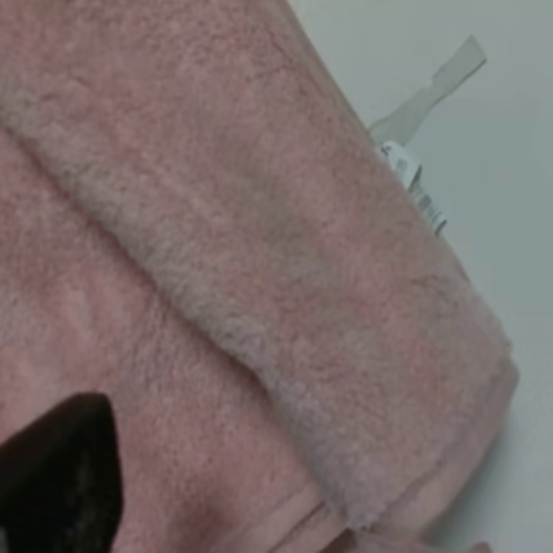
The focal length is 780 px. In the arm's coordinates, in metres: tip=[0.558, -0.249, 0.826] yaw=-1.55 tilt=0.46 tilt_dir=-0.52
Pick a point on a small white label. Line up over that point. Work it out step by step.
Small white label: pixel (402, 164)
Going straight down, the gripper lands at: (322, 366)
Gap right in the picture ≈ 0.020 m
Gap up in the picture ≈ 0.053 m
Picture right, in the arm's axes = (cos(yaw), sin(yaw)) = (cos(-1.55), sin(-1.55)) = (0.021, -1.000)
Picture up, in the arm's axes = (-sin(yaw), cos(yaw)) = (1.000, 0.021)
Move = gap right · picture right + gap up · picture up = 0.020 · (0.021, -1.000) + 0.053 · (1.000, 0.021) = (0.053, -0.019) m
Goal = tip + move = (0.558, -0.249) + (0.053, -0.019) = (0.611, -0.268) m
Length of the move = √(0.053² + (-0.019)²) = 0.056 m
Lined up already (within 0.02 m)? 0.056 ≥ 0.02, so no
